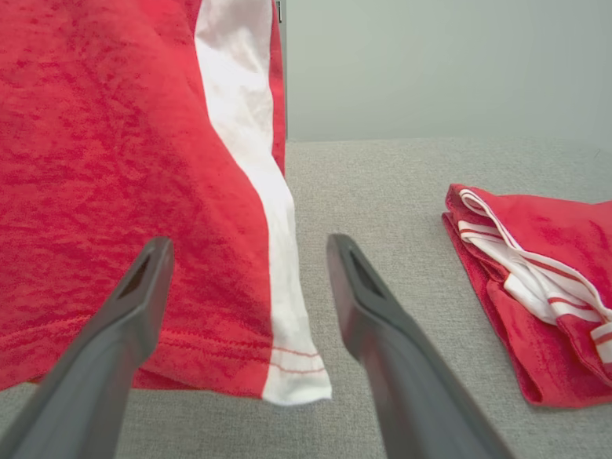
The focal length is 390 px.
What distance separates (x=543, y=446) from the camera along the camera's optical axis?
23.0 cm

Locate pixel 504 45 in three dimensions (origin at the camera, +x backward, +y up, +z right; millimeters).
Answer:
(-744, 329, 351)

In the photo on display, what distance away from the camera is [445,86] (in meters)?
0.785

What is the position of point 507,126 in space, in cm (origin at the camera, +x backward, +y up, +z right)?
(-83.5, 20.4, 39.4)

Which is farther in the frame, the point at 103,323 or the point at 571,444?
the point at 571,444

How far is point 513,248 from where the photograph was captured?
0.294 m

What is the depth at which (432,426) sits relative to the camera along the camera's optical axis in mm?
67

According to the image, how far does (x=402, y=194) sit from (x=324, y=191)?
0.076 meters

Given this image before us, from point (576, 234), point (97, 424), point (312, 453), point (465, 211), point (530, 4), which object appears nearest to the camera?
point (97, 424)

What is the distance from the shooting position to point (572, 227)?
0.312 m

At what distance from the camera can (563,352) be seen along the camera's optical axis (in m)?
0.255

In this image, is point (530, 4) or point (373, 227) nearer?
point (373, 227)

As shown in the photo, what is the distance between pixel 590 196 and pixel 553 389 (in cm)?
25.4

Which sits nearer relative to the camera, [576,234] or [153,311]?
[153,311]

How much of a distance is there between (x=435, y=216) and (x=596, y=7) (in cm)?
61.9

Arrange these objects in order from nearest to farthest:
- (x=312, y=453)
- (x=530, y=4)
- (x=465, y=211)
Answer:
(x=312, y=453) → (x=465, y=211) → (x=530, y=4)

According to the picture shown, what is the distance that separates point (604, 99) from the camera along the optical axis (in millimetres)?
811

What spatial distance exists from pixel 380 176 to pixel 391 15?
42.1 cm

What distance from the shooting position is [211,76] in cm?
17.4

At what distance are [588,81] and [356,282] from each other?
903mm

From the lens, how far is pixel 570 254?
0.295 meters

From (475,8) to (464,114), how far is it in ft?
0.634

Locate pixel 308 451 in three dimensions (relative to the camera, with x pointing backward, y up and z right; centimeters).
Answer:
(-22.0, -12.2, 0.1)
